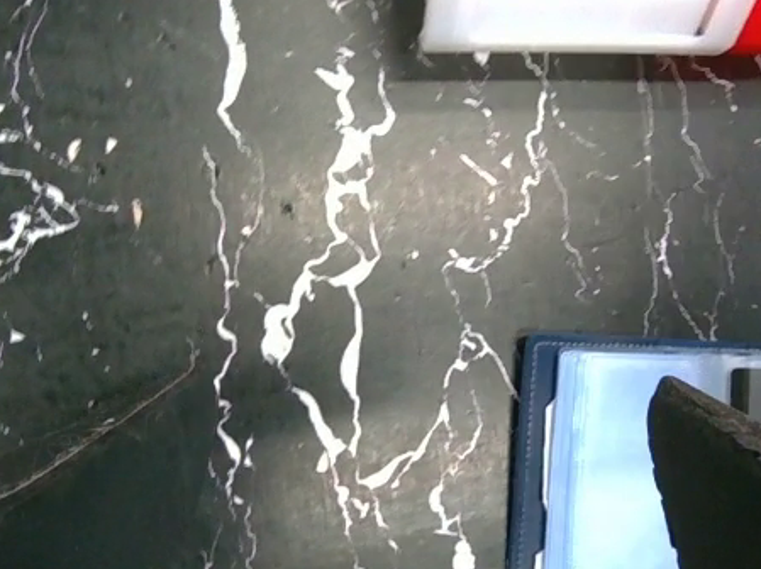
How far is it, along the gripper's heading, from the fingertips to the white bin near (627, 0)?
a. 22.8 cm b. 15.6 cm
b
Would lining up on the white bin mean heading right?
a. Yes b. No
a
